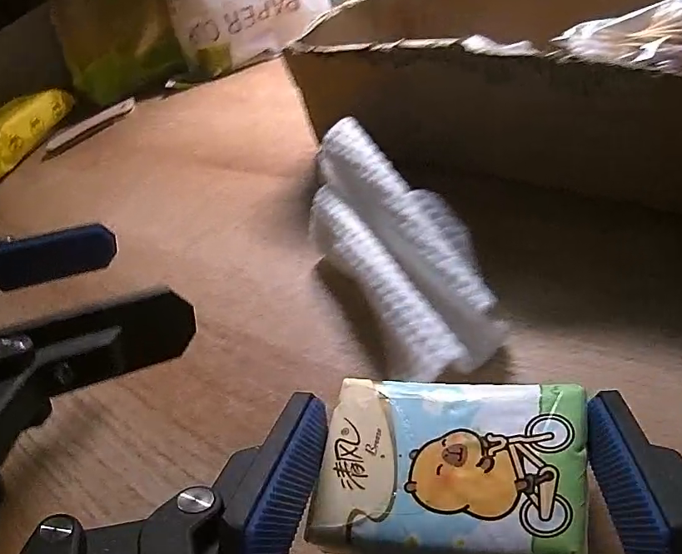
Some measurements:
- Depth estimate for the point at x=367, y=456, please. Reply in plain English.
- The depth is 4.5 inches.
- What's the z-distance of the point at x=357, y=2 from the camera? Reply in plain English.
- About 11.1 inches.
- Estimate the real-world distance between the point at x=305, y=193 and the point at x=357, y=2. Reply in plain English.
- I'd say 5.0 inches.
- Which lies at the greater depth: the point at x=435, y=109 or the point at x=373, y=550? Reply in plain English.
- I think the point at x=435, y=109.
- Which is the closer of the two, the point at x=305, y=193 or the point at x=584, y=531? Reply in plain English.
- the point at x=584, y=531
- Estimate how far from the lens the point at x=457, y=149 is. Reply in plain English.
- Roughly 8.9 inches.
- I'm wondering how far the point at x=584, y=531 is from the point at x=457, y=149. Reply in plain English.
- roughly 7.0 inches
